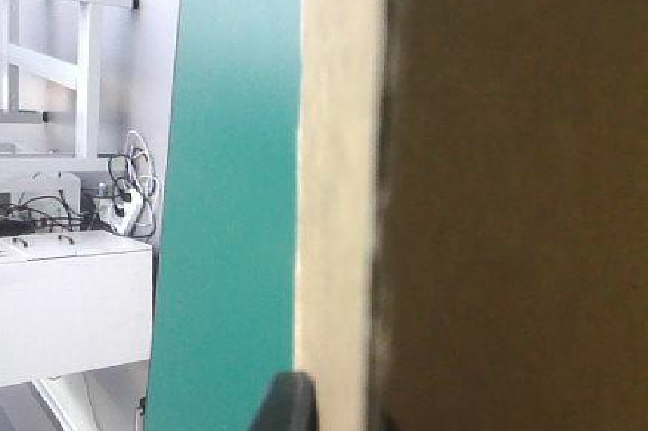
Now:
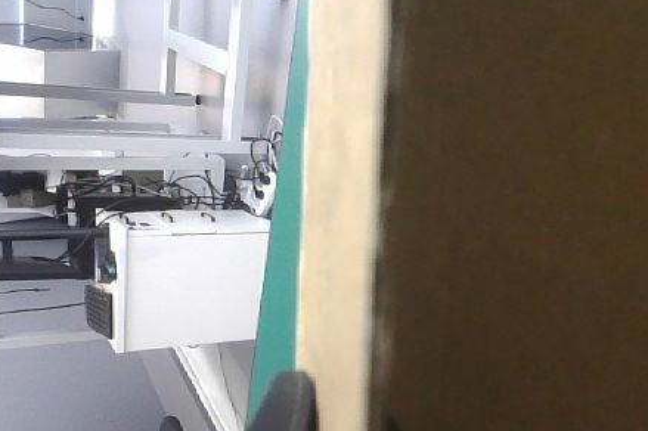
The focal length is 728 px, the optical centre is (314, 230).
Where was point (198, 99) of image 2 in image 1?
[45, 116]
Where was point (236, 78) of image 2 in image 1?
[89, 93]
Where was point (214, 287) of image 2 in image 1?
[77, 312]
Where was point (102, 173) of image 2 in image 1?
out of view
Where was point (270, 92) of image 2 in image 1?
[126, 106]
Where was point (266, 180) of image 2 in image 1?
[127, 198]
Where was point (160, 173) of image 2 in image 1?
[6, 196]
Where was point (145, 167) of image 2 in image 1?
out of view
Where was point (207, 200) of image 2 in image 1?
[62, 221]
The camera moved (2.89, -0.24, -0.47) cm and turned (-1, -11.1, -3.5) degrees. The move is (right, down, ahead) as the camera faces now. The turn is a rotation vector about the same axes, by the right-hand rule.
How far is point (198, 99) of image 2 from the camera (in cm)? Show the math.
In image 1: (45, 116)
Lens distortion: small
Without the rotation = (45, 116) rotated by (1, 11.1, 3.5) degrees = (203, 98)
Disparity in x = 203 − 198 = 5 px, too small to triangulate
Depth ≈ 301.6 cm
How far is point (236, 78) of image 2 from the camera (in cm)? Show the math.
In image 1: (89, 93)
Lens distortion: small
Without the rotation = (89, 93) rotated by (1, 11.1, 3.5) degrees = (245, 76)
Disparity in x = 245 − 236 = 9 px, too small to triangulate
Depth ≈ 253.6 cm
